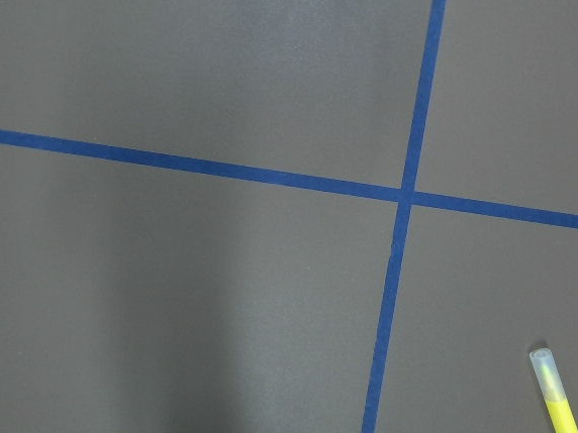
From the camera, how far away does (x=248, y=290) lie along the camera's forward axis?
0.35 m

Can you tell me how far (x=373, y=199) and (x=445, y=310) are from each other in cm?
10.0

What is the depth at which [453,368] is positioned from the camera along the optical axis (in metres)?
0.36

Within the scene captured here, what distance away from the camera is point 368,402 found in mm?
357

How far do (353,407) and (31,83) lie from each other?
33.7cm

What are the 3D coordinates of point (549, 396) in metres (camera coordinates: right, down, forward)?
(0.192, 0.133, 0.351)

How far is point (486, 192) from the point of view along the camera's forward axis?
0.35 m

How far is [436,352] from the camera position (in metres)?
0.36

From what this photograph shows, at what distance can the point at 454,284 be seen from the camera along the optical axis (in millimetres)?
353

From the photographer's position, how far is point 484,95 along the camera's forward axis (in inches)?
13.52

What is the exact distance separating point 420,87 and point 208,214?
181 mm

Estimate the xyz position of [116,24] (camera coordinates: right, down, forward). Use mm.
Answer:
(-124, -138, 329)

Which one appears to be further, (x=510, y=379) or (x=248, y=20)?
(x=510, y=379)

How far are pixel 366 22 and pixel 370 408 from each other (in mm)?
286

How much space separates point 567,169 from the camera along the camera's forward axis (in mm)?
350

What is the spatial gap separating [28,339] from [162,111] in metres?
0.20

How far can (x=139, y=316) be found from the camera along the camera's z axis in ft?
1.13

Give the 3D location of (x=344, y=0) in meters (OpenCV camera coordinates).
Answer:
(0.040, -0.156, 0.334)

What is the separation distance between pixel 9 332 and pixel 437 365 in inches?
12.60

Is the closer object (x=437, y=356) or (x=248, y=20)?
(x=248, y=20)
